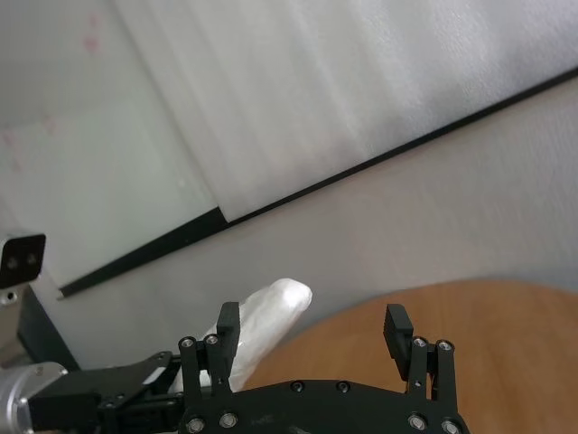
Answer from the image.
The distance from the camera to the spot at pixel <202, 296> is 104.4 cm.
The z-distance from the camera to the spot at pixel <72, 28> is 90.8 cm.
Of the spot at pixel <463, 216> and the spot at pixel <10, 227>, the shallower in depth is the spot at pixel <463, 216>.
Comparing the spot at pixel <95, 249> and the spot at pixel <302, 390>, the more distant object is the spot at pixel <95, 249>.
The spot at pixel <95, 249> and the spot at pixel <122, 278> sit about 16.6 cm from each other.
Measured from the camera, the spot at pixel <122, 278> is 130.1 cm away.
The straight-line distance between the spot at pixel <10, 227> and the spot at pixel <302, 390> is 222.0 cm.
